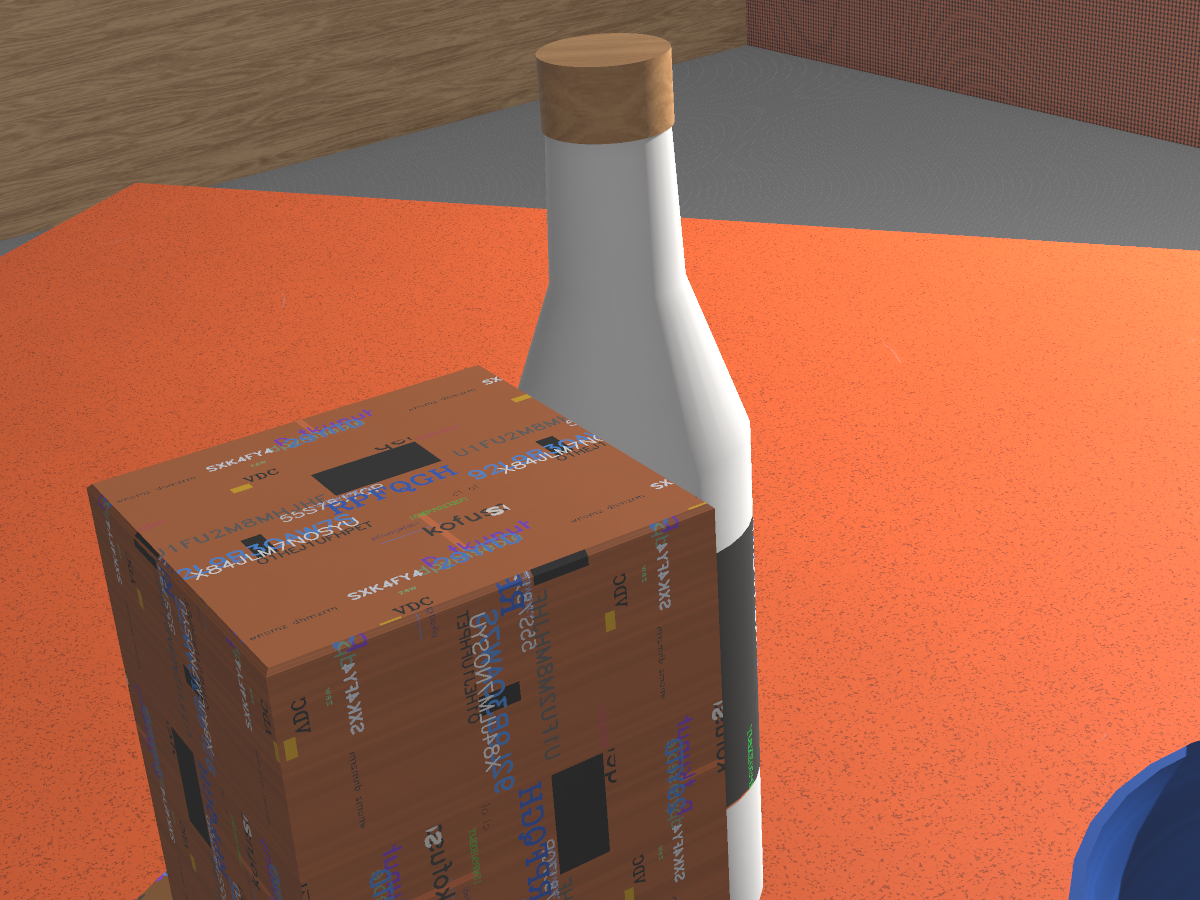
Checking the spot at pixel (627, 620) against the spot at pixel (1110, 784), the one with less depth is the spot at pixel (627, 620).
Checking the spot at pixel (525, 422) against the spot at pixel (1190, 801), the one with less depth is the spot at pixel (525, 422).
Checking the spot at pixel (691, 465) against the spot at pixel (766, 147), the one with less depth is the spot at pixel (691, 465).
